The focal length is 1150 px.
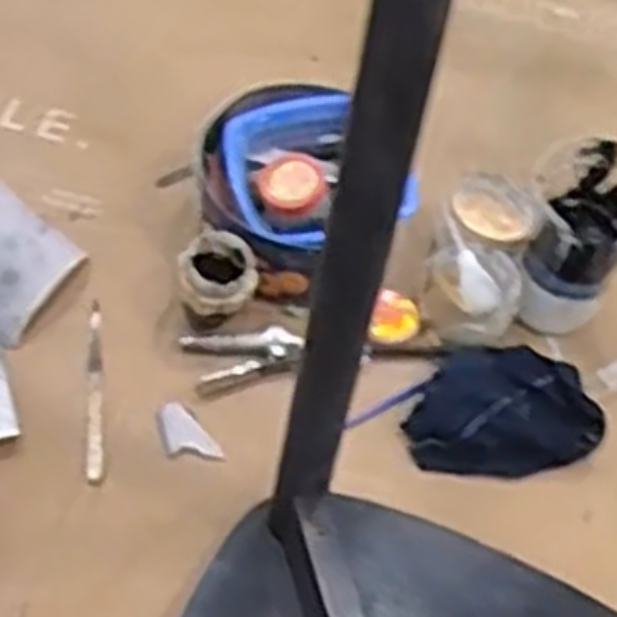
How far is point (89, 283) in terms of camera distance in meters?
0.99

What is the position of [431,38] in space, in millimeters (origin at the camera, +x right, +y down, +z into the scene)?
(59, -130, 569)

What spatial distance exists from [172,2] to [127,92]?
11.7 cm

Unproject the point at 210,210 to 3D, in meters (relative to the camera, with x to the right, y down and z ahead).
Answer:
(-0.085, -0.085, 0.997)

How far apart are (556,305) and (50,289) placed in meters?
0.43

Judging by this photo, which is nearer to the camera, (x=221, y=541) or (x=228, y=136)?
(x=221, y=541)

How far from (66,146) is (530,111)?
0.44 metres

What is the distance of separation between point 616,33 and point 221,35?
39.6 cm

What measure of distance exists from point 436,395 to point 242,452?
6.42 inches

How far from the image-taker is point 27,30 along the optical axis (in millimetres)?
1178

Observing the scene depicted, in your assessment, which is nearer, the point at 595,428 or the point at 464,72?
the point at 595,428

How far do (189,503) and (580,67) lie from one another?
583 mm

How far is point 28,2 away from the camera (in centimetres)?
117.9

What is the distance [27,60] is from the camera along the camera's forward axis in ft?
3.83

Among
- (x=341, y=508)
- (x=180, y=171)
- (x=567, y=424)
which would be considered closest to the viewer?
(x=341, y=508)

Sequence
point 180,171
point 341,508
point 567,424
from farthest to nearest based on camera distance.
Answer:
point 180,171 → point 567,424 → point 341,508

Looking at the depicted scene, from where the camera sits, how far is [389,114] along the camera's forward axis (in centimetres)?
60.0

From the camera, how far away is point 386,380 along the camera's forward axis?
97.7 cm

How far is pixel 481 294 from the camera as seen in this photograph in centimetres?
100.8

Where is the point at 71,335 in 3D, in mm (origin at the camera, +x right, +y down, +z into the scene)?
(-200, 22, 961)

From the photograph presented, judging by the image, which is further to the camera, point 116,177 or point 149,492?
point 116,177

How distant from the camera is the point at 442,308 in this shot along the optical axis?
3.305 ft

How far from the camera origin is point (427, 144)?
1.10 m
